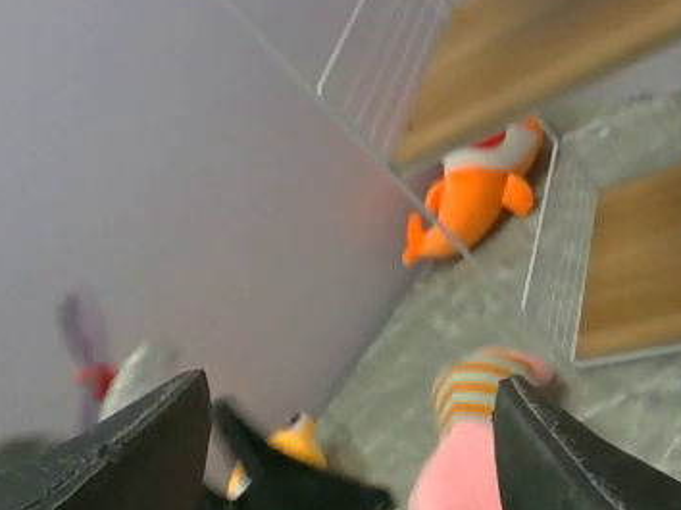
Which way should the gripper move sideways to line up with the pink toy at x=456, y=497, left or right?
Right.
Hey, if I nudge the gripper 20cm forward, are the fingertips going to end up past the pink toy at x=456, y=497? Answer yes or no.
Yes.
